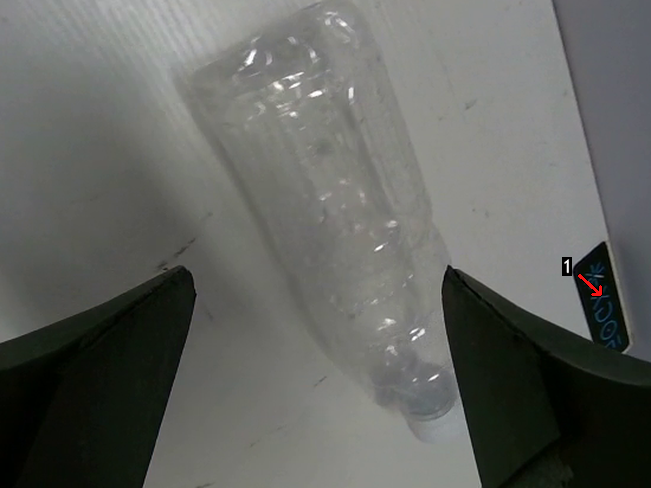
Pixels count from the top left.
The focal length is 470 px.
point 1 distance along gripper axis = 3 inches.
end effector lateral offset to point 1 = 8 inches to the right.
